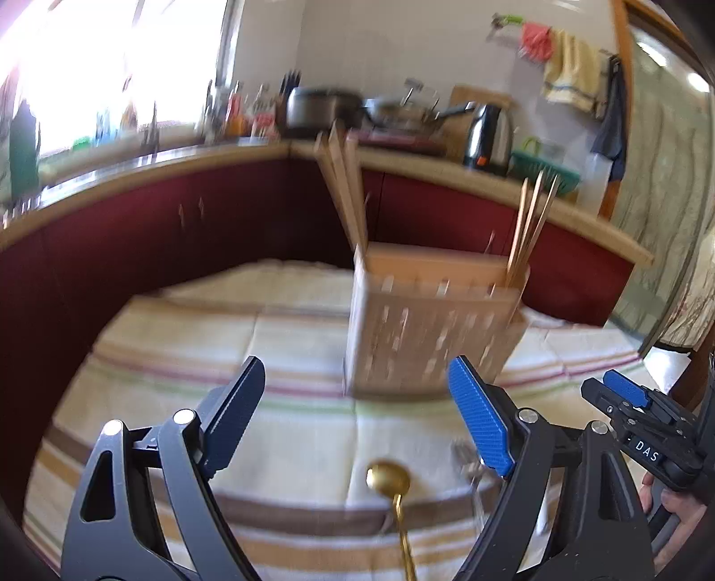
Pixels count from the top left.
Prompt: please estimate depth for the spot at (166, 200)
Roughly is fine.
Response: The spot at (166, 200) sits about 0.52 m away.

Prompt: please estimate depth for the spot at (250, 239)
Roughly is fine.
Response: The spot at (250, 239) sits about 0.83 m away.

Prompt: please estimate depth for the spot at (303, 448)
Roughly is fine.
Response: The spot at (303, 448) sits about 0.22 m away.

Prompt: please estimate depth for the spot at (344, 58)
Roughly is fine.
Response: The spot at (344, 58) sits about 1.08 m away.

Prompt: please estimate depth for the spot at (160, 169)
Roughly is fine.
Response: The spot at (160, 169) sits about 0.47 m away.

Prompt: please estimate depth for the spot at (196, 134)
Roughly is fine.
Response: The spot at (196, 134) sits about 0.90 m away.

